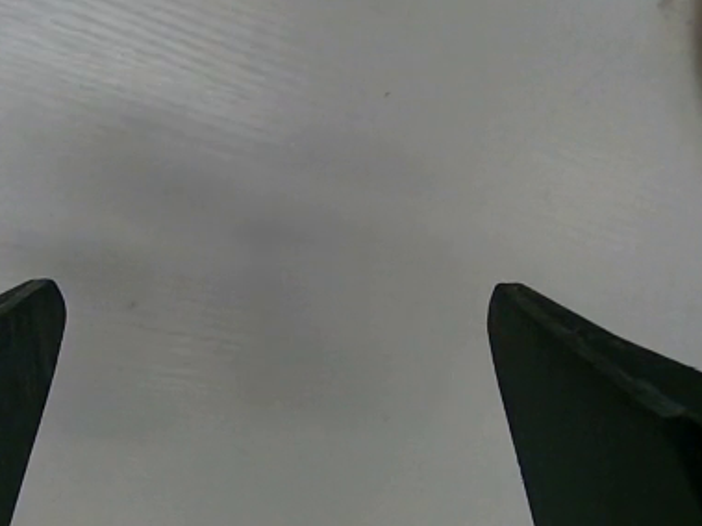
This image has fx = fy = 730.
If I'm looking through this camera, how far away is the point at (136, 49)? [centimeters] 24.5
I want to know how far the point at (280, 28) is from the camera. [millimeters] 259
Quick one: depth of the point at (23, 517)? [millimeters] 266
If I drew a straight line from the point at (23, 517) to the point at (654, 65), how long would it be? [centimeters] 31.0
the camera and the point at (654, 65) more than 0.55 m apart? No
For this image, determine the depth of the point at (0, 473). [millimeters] 120
